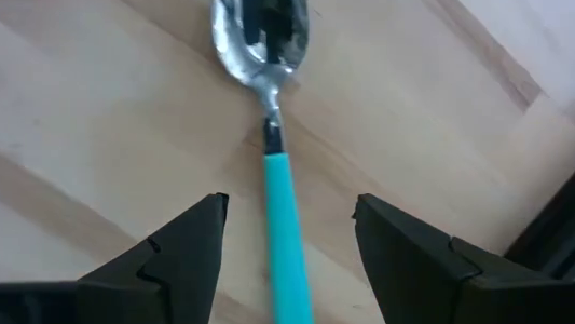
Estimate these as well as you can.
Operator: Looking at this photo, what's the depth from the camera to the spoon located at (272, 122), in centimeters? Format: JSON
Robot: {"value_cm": 15.3}
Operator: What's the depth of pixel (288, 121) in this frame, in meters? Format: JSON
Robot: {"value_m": 0.160}
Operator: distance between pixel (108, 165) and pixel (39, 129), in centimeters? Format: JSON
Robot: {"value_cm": 3.1}
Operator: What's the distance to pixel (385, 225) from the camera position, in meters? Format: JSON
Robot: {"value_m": 0.085}
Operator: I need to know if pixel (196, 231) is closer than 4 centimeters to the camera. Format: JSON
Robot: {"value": false}
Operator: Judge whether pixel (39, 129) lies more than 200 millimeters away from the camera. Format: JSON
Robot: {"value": false}
